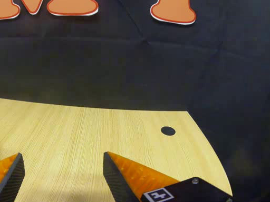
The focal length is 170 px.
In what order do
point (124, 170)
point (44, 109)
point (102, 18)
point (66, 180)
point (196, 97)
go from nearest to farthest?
point (124, 170), point (66, 180), point (102, 18), point (44, 109), point (196, 97)

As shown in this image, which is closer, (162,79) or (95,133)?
(95,133)

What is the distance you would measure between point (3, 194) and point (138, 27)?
500 mm

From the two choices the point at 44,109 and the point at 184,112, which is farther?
the point at 184,112

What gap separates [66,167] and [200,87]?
545 mm

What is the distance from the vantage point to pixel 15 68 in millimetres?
461

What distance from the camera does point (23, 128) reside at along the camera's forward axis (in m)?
0.44

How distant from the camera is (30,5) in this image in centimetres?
34.2

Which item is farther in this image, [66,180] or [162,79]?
[162,79]

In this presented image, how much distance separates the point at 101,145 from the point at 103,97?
0.21m

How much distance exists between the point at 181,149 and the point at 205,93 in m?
0.27

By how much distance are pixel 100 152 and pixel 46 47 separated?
1.289 feet

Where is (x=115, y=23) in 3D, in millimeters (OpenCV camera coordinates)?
(-40, -243, 434)

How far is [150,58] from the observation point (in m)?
0.52

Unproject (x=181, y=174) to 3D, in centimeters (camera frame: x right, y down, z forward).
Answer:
(15.1, 22.3, 42.6)

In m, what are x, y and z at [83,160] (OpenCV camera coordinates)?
(-0.121, 0.178, 0.407)

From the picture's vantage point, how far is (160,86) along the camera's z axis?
0.60 m

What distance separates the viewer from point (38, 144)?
409mm

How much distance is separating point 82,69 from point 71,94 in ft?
0.40

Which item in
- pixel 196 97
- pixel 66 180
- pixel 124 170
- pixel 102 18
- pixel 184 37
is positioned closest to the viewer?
pixel 124 170

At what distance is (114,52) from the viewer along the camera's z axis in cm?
49.2

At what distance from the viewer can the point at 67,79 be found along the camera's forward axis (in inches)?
20.75

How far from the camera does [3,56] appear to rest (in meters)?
0.42
